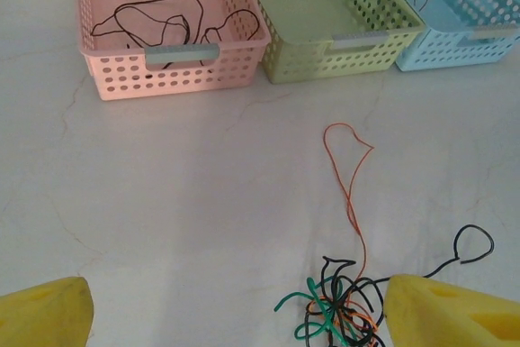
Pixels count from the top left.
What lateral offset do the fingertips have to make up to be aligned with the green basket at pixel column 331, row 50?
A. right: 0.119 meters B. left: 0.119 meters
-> A.
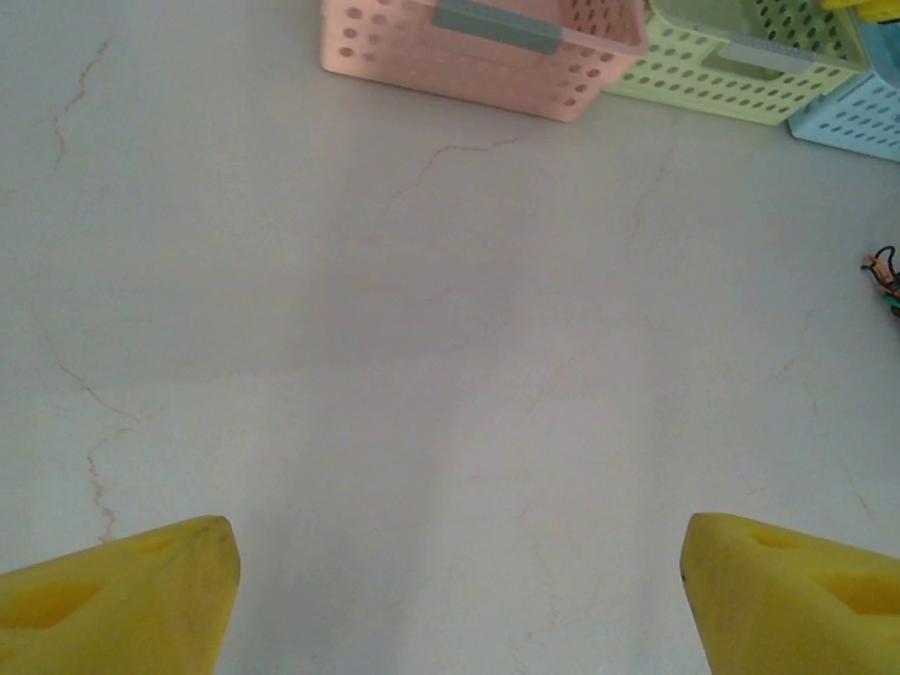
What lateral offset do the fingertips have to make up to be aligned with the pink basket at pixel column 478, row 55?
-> Right: 0.013 meters
